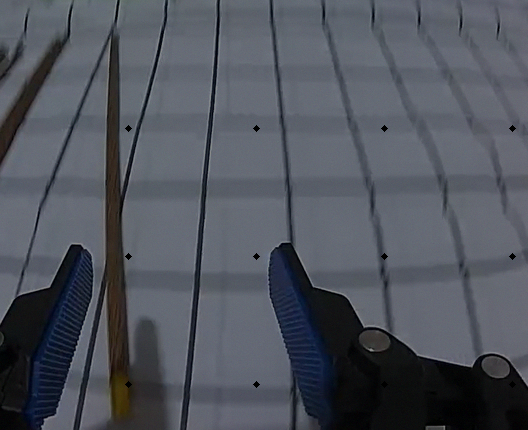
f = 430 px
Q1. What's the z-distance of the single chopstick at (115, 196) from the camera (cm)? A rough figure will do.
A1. The single chopstick at (115, 196) is at a depth of 20 cm.

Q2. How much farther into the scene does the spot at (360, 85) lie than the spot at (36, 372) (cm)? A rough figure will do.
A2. Compared with the spot at (36, 372), the spot at (360, 85) is farther from the lens by 19 cm.

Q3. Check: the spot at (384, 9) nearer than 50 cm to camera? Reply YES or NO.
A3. YES

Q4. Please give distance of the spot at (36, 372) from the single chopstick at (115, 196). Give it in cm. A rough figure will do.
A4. The single chopstick at (115, 196) lies at a distance from the spot at (36, 372) of about 14 cm.

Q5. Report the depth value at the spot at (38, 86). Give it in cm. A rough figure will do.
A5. The distance between the camera and the spot at (38, 86) comes out to 24 cm.

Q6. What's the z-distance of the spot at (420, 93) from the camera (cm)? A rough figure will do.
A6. The distance between the lens and the spot at (420, 93) is 25 cm.

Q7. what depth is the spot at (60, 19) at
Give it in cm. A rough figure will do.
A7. The photo places the spot at (60, 19) at a depth of 29 cm.

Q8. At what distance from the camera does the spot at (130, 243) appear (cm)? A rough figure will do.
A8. The spot at (130, 243) sits 19 cm from the camera.

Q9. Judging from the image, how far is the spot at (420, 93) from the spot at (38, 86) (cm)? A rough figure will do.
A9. From the spot at (420, 93) to the spot at (38, 86) it is 25 cm.

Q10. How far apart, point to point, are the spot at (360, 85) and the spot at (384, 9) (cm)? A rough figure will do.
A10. Measured in 3D, the distance from the spot at (360, 85) to the spot at (384, 9) is 11 cm.

